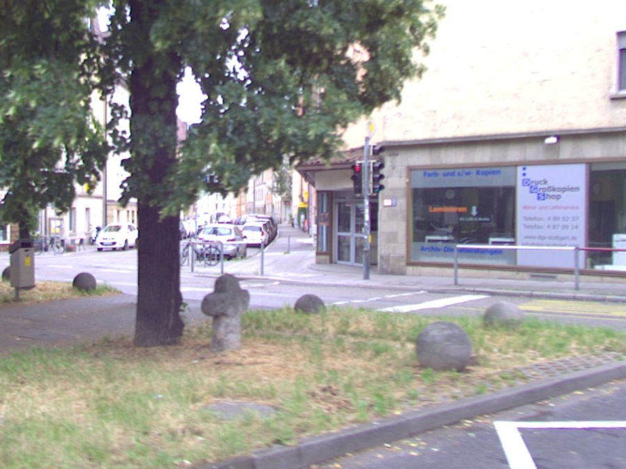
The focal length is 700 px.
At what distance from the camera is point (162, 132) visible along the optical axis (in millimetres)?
6371

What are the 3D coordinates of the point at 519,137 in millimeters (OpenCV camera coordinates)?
(4911, -2295, 17908)

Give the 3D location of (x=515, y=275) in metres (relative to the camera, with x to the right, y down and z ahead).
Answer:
(4.86, 0.97, 18.16)

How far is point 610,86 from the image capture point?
672 inches

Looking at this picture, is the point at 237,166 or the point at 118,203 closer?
the point at 237,166

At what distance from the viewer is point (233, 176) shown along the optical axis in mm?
5993

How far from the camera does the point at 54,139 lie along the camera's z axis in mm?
5326

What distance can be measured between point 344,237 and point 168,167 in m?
17.1

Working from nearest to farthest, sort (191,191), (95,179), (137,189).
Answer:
1. (191,191)
2. (95,179)
3. (137,189)

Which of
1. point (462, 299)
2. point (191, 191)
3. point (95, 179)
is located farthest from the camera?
point (462, 299)

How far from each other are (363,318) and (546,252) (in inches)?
365

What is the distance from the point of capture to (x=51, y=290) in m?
13.3

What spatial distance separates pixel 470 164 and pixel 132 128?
13520 mm

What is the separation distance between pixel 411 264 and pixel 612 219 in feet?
27.6

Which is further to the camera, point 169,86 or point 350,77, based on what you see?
point 350,77

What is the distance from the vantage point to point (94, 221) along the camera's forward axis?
46160 mm

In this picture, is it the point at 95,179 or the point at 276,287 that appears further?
the point at 276,287

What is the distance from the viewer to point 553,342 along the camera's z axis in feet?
26.4

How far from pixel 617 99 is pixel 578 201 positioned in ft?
7.76

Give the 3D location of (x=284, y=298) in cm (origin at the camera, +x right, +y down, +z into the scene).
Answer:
(-64, 131, 1471)

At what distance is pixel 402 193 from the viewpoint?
1968cm

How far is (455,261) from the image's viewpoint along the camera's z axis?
16.9 m

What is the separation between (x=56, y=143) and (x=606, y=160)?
572 inches
